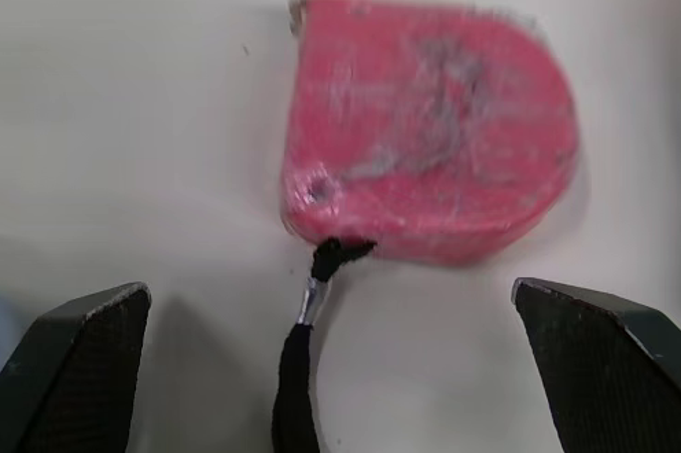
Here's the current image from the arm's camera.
I'm curious how wide the pink tape measure is. Round it.
0.06 m
I'd like the distance from the camera to the pink tape measure. Round it.
0.11 m
